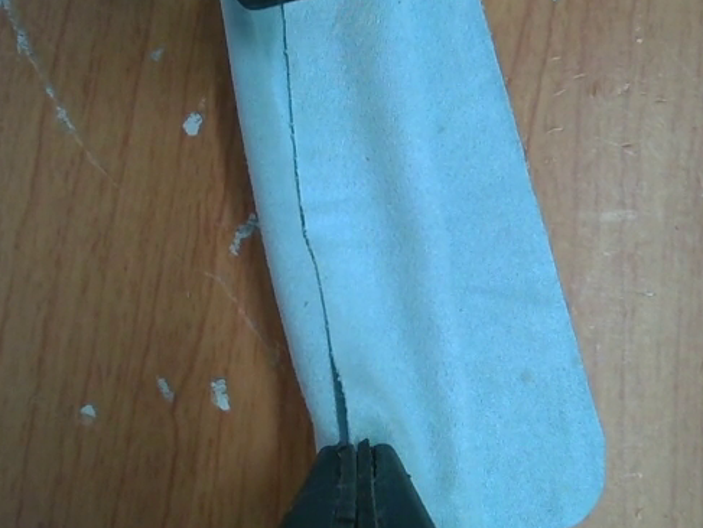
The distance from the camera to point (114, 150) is 119 mm.
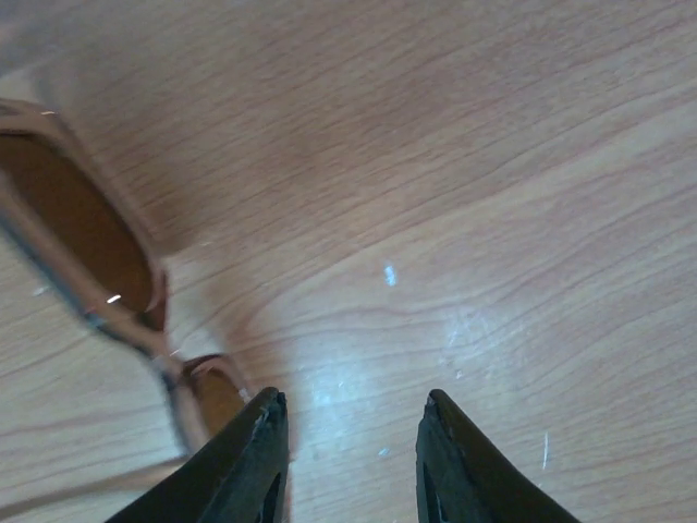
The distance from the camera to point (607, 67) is 118 mm.
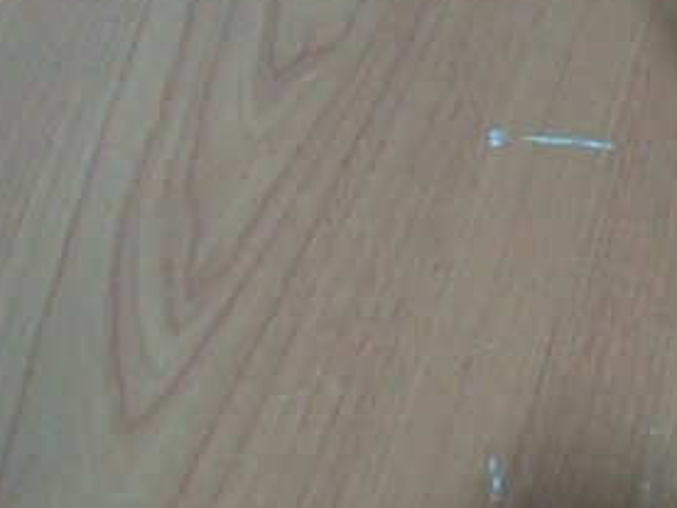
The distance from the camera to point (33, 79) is 276 mm.
